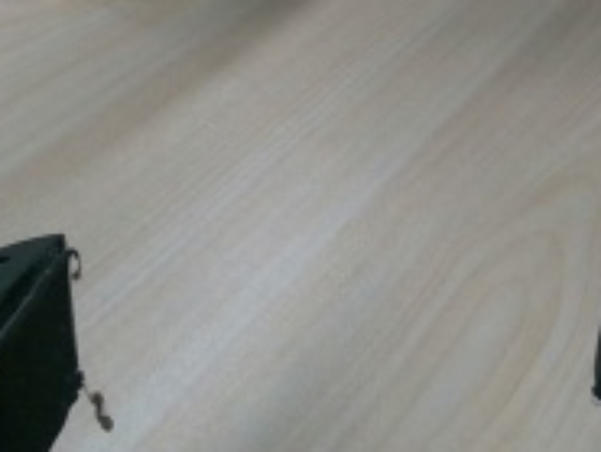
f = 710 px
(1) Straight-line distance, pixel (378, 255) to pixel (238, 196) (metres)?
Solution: 0.042 m
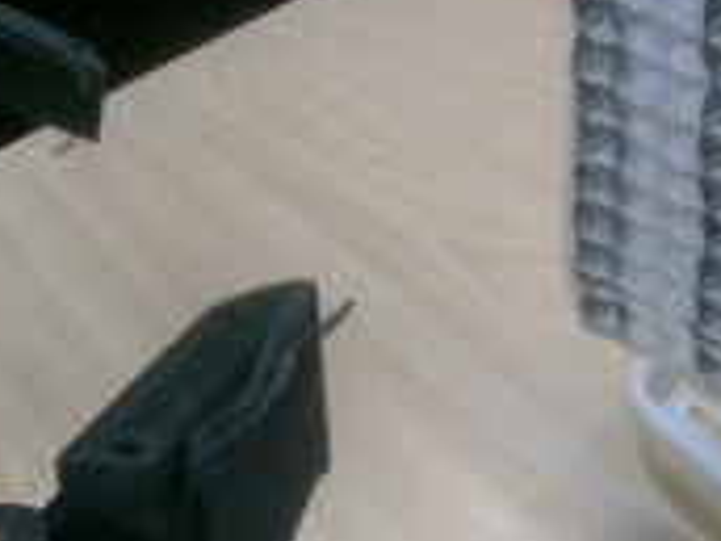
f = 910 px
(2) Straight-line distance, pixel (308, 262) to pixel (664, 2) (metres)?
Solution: 0.257 m
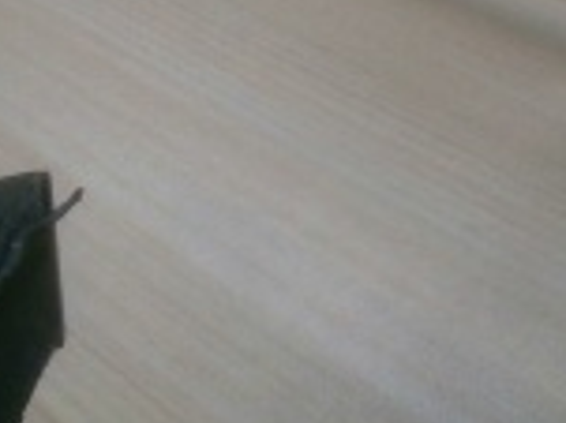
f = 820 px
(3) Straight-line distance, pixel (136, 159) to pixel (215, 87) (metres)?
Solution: 0.023 m
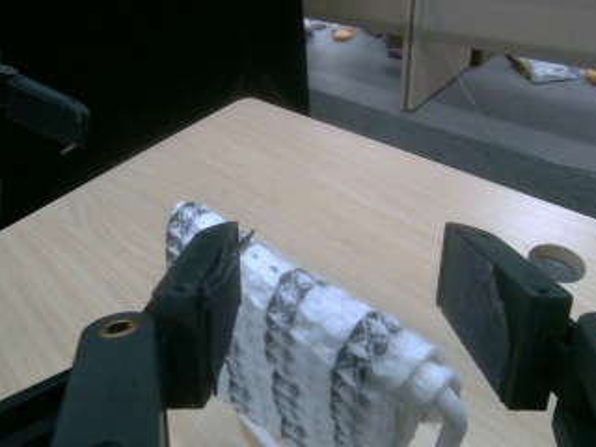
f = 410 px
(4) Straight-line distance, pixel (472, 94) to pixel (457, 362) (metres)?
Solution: 1.855 m
